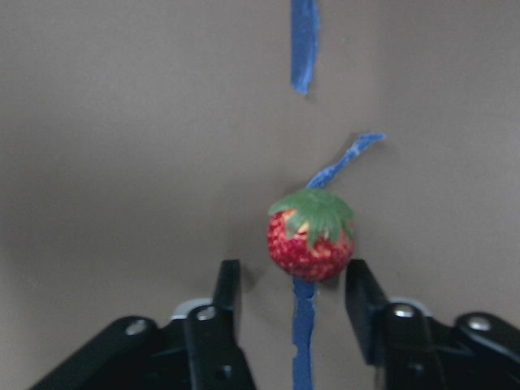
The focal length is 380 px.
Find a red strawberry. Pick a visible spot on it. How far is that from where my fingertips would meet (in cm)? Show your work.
Where the fingertips would meet: pixel (293, 285), depth ≈ 15.9 cm
Red strawberry: pixel (309, 233), depth ≈ 12.3 cm
Forward = object depth − fingertip depth = 12.3 − 15.9 = -3.6 cm
Right of the fingertips ≈ 0.3 cm
Down from the fingertips ≈ -2.6 cm
Distance = √(forward² + right² + down²) = √((-3.6)² + 0.3² + (-2.6)²) = 4.5 cm
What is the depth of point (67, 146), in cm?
13.7
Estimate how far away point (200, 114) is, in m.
0.14
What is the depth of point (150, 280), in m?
0.15
